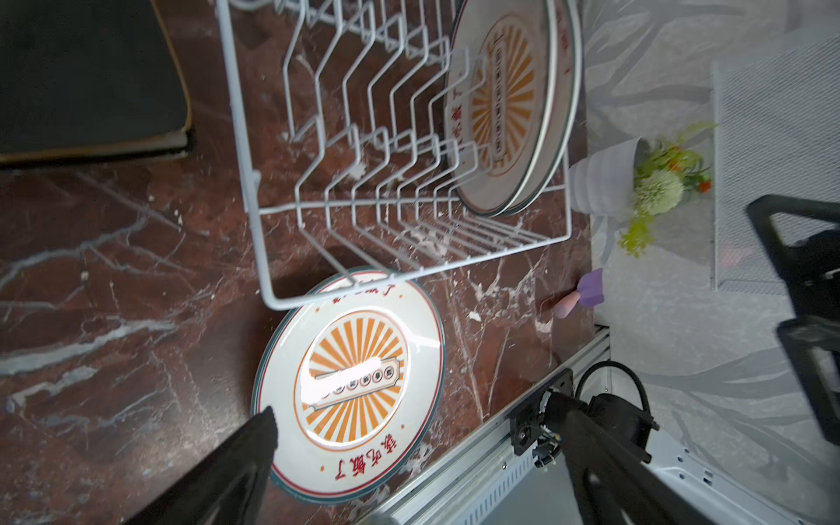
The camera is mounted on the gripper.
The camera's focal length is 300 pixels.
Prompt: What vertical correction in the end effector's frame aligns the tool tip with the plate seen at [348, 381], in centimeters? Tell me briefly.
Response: Go 13.7 cm down.

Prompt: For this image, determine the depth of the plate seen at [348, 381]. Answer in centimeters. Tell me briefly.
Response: Depth: 28.4 cm.

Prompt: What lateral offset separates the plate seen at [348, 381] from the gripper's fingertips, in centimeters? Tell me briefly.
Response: Best guess: 6.5 cm to the left.

